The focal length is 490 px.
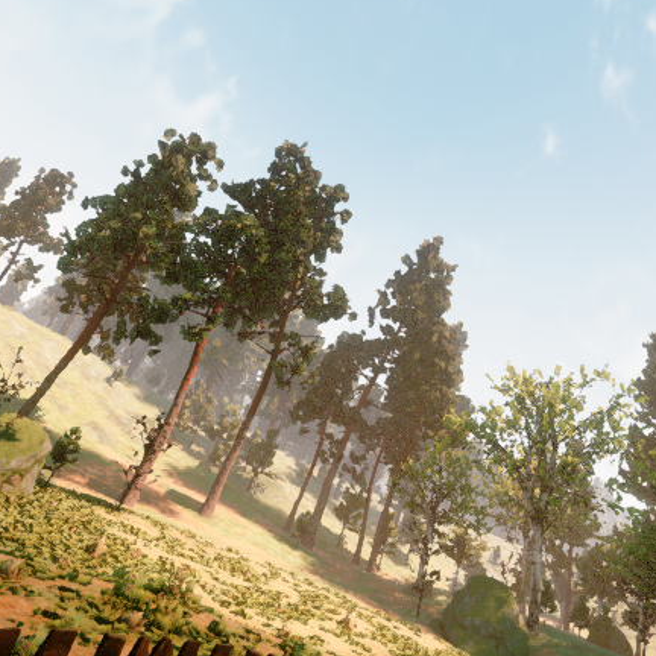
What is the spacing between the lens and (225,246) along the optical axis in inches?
1641

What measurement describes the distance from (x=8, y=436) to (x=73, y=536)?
888 cm

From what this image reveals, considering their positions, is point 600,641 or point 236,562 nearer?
point 236,562

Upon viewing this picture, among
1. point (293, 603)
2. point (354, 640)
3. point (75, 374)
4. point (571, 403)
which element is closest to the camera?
point (354, 640)

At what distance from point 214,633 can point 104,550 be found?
12.7m

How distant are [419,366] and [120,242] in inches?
1467

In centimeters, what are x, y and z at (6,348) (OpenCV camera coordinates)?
(-4311, 205, 6845)

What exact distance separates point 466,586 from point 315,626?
23297 millimetres

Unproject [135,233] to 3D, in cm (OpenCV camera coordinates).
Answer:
(-1435, -743, 3657)

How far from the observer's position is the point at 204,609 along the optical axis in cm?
1342

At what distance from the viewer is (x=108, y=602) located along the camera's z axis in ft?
33.6

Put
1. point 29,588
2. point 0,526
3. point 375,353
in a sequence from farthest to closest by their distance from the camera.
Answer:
point 375,353 > point 0,526 > point 29,588

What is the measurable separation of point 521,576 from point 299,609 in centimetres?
4917

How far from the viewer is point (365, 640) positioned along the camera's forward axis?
84.7 feet

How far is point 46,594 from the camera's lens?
30.6ft

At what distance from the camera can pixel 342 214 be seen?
176ft

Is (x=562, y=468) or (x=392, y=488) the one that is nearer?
(x=562, y=468)

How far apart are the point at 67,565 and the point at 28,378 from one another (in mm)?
55800

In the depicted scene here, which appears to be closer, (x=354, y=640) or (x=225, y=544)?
(x=354, y=640)

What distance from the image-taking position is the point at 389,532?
6209 cm

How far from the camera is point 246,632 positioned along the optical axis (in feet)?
42.6

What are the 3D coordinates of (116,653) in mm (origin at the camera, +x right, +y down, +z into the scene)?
(-2049, 3113, 5301)

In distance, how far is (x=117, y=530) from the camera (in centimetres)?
2751
